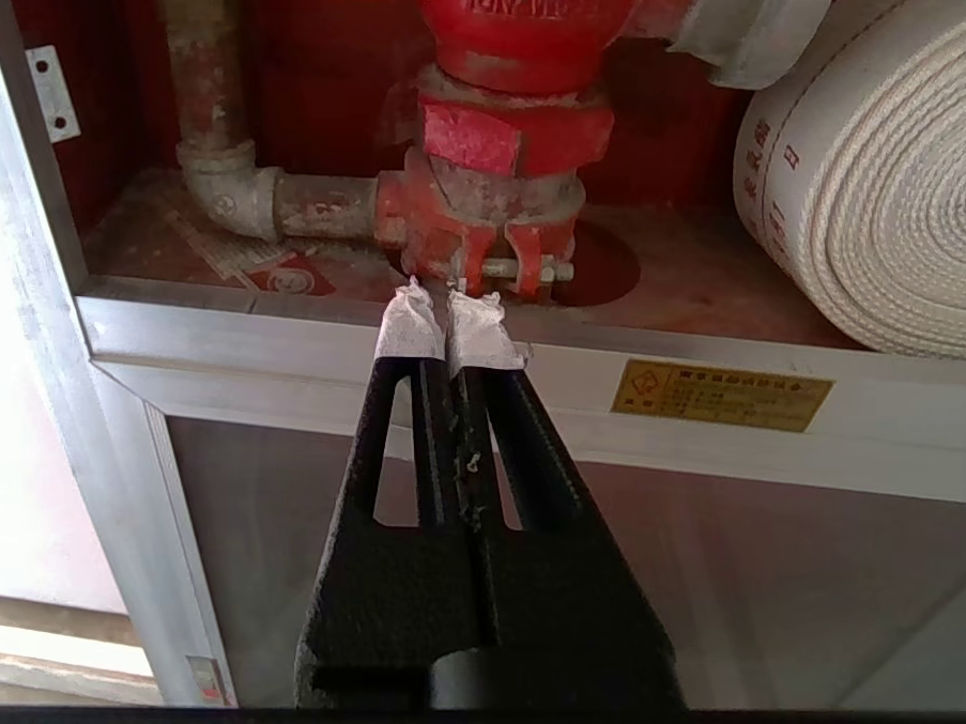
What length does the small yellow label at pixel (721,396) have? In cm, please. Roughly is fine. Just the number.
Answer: 9
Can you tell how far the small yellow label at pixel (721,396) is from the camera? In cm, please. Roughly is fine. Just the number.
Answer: 33
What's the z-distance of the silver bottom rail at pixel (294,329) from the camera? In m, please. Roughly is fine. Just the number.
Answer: 0.33
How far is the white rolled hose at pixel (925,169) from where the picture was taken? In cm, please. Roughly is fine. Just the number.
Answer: 29
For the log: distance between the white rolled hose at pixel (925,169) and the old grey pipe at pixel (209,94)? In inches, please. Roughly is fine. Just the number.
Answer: 13
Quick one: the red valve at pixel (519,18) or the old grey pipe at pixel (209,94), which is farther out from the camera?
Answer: old grey pipe
